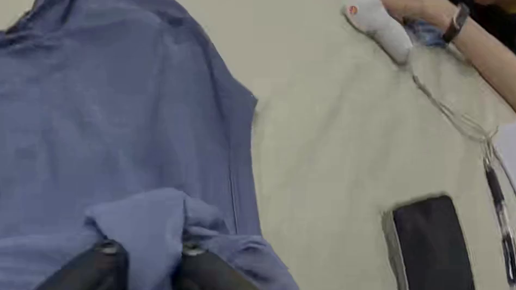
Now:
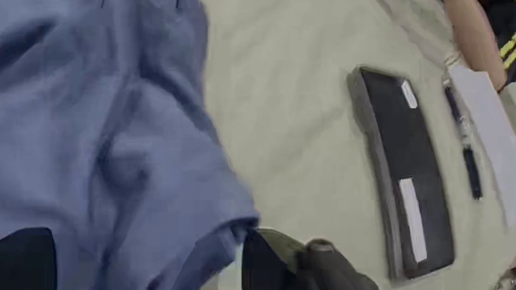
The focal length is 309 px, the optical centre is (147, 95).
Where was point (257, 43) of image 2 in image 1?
[296, 210]
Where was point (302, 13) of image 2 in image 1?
[339, 150]
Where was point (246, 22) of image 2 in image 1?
[285, 187]
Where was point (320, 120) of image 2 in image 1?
[353, 273]
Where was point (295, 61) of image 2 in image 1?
[332, 218]
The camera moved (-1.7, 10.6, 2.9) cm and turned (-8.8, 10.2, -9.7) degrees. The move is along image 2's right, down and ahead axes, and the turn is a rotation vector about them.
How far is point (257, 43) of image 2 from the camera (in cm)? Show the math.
In image 1: (296, 210)
Lens distortion: too large to triangulate
Depth by eye ~ 21.0 cm
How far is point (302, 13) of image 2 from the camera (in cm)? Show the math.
In image 1: (339, 150)
Lens distortion: too large to triangulate
Depth by eye ~ 24.4 cm
